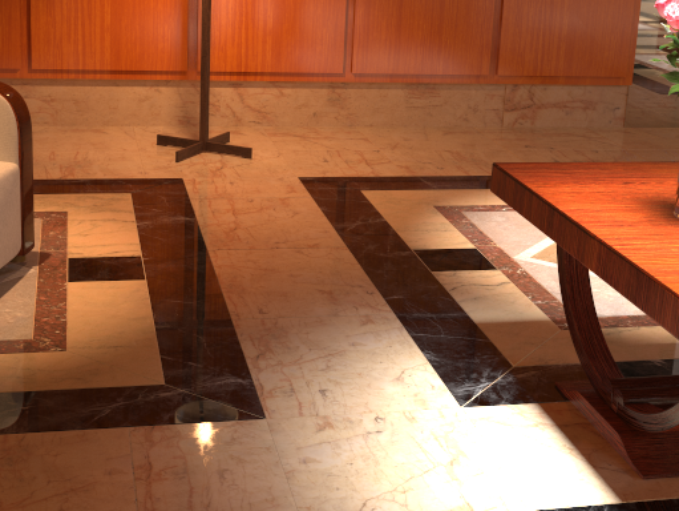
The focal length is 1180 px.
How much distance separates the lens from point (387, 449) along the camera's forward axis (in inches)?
110

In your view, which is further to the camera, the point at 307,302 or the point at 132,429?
the point at 307,302

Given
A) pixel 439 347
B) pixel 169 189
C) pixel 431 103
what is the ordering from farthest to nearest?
pixel 431 103, pixel 169 189, pixel 439 347

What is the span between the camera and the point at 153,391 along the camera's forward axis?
3026mm

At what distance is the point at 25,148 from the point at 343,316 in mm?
1156

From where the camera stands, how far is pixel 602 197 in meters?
2.98

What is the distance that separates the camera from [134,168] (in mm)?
5155

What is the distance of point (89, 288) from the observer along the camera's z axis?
12.2ft

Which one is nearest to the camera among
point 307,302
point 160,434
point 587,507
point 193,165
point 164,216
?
point 587,507

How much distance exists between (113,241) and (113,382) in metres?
1.18

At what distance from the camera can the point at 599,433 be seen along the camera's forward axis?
9.57 ft

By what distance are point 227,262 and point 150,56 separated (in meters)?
2.14

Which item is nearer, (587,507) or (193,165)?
(587,507)

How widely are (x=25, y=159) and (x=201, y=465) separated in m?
1.52

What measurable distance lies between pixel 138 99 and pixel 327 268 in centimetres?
230

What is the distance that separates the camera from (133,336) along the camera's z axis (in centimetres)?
337

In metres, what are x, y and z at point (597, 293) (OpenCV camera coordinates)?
(0.85, 0.12, 3.89)

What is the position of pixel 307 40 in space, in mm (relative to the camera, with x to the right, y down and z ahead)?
(-163, -1095, 5957)

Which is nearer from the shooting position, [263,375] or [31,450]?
[31,450]

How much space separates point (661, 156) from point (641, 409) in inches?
130

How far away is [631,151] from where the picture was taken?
19.6 feet

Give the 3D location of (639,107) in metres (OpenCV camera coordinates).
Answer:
(1.68, -0.83, 6.52)

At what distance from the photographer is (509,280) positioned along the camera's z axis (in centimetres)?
398
